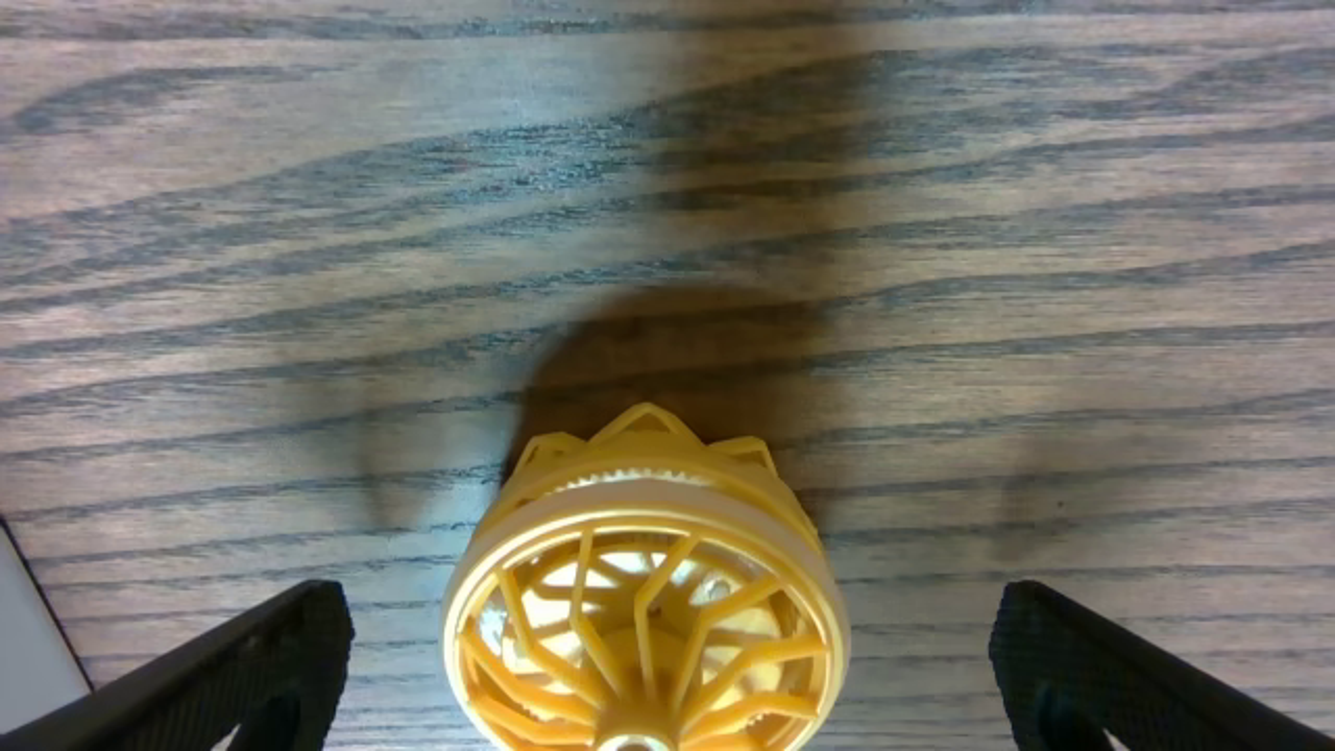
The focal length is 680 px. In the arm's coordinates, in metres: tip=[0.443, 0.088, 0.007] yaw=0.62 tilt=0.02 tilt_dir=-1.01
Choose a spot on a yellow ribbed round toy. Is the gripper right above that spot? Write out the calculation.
Yellow ribbed round toy: at (647, 635)
Where the gripper would land: (661, 556)
Error right in the image ≈ -0.002 m
Error up in the image ≈ 0.013 m (measured parallel to the ground, though from here the point appears below the landing spot)
Image right, in the arm's axes = (cos(yaw), sin(yaw)) = (cos(0.62), sin(0.62)) = (0.814, 0.581)
Image up, in the arm's axes = (-sin(yaw), cos(yaw)) = (-0.581, 0.814)
Move = error right × image right + error up × image up = -0.002 × (0.814, 0.581) + 0.013 × (-0.581, 0.814) = (-0.009, 0.009) m
Target = tip + move = (0.443, 0.088) + (-0.009, 0.009) = (0.434, 0.097) m
Length of the move = √((-0.009)² + 0.009²) = 0.013 m
Lined up (within 0.02 m)? 0.013 < 0.02, so yes
